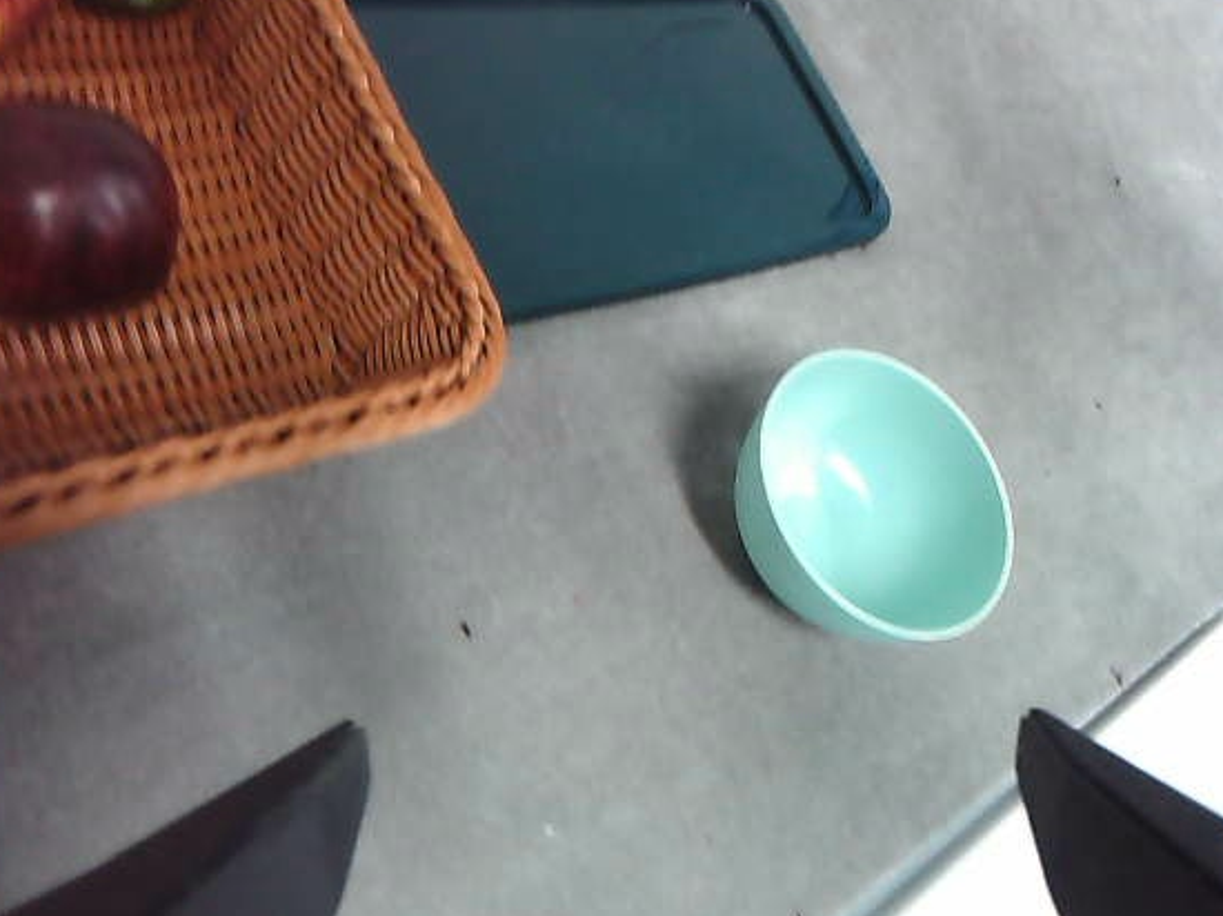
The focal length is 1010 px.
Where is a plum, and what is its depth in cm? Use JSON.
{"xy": [58, 201], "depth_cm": 26.7}
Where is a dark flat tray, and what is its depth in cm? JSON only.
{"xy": [614, 134], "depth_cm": 46.6}
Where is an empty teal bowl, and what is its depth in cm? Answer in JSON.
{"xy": [877, 494], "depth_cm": 45.0}
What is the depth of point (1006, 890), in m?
0.41
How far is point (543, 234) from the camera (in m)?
0.42
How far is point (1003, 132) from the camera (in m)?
0.63
